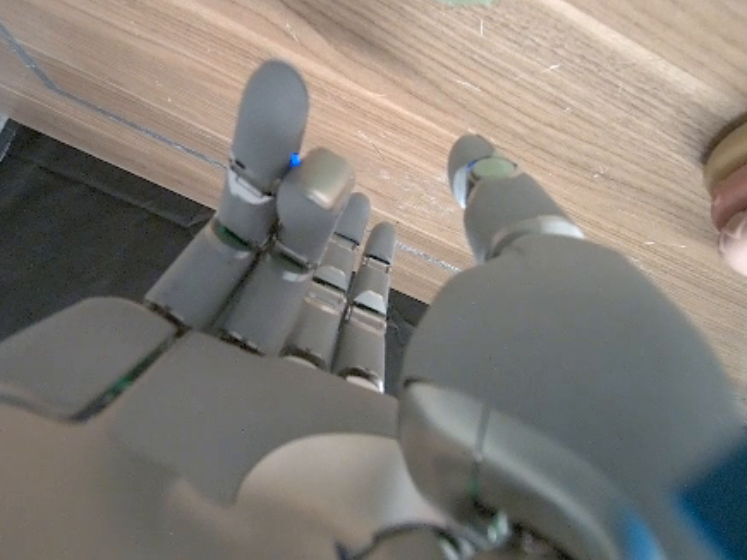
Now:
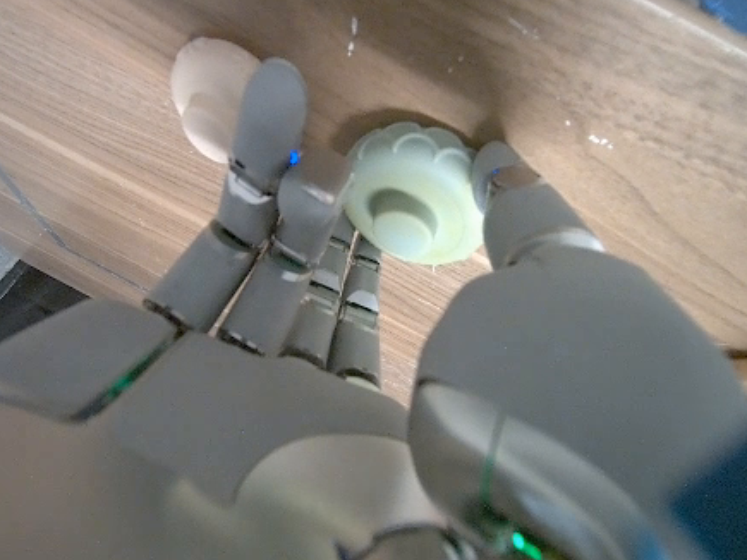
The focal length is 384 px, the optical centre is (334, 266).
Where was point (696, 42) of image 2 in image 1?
out of view
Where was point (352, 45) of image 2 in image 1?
out of view
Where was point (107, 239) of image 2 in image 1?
[100, 67]
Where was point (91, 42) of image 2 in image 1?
out of view
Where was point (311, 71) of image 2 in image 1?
out of view
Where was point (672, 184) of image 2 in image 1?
out of view
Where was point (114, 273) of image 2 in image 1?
[113, 117]
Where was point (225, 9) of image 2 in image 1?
out of view
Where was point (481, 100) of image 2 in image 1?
out of view
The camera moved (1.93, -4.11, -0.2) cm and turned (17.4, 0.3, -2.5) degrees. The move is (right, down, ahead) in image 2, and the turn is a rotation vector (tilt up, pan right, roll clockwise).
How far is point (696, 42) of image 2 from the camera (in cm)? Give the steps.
Same point in image 1: out of view, so can't triangulate
Depth by eye: about 9.2 cm
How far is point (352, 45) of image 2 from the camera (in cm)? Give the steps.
Same point in image 1: out of view, so can't triangulate
Depth by eye: about 12.7 cm
